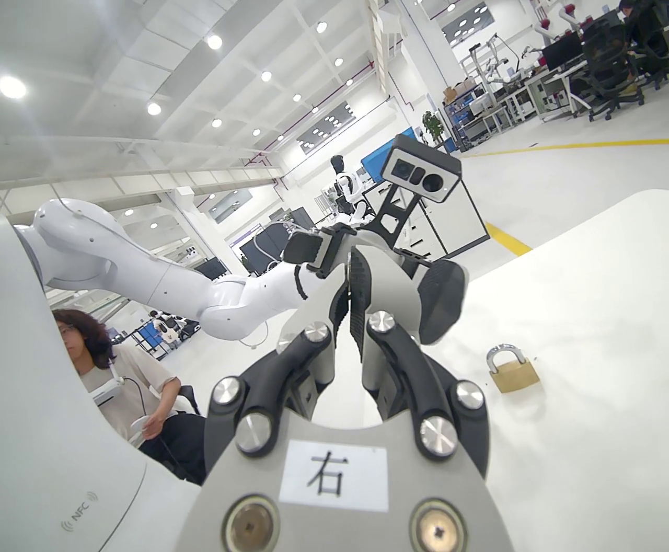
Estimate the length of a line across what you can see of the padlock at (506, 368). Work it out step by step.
Actual size ~ 4.0 cm
Edge pixels: (492, 376), (526, 359)
Size in the image = sqrt((526 - 492)**2 + (376 - 359)**2) = 38 px
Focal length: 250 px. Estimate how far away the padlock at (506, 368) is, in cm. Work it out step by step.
Distance from the camera = focal length * actual size / size in the image = 250 * 4.0 / 38 = 26.3 cm
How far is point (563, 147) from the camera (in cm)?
274.7
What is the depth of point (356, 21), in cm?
445.6
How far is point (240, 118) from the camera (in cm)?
500.0
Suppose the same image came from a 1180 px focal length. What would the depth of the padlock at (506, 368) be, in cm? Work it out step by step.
Distance from the camera = focal length * actual size / size in the image = 1180 * 4.0 / 38 = 124.2 cm
